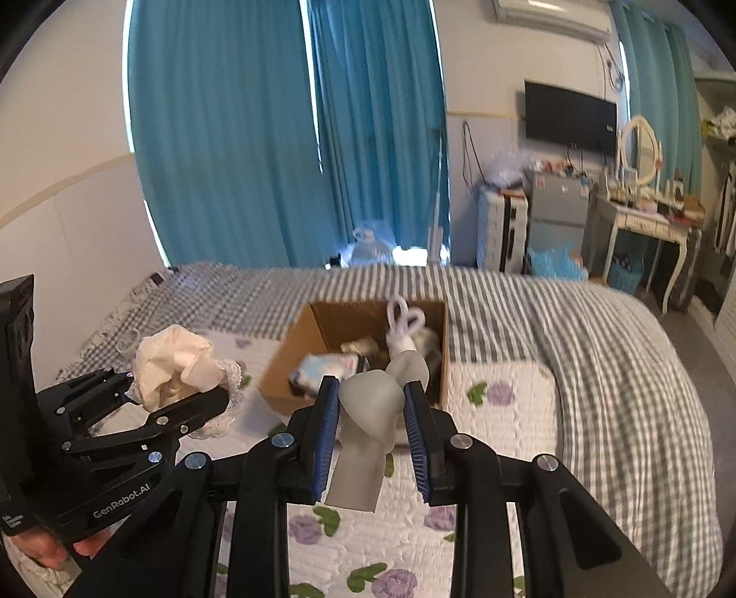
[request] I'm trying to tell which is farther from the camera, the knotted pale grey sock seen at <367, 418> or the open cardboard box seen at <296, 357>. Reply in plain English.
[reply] The open cardboard box is further.
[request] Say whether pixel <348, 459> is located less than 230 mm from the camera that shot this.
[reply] Yes.
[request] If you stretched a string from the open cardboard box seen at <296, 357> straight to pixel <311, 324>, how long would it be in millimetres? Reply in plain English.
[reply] Roughly 67 mm.
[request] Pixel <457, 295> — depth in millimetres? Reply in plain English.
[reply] Approximately 581 mm.
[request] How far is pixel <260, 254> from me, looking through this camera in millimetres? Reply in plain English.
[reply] I'd say 1526 mm.
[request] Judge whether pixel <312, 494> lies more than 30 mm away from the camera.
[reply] Yes.
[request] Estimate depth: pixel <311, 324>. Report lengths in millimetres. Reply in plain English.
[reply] I'd say 470 mm.
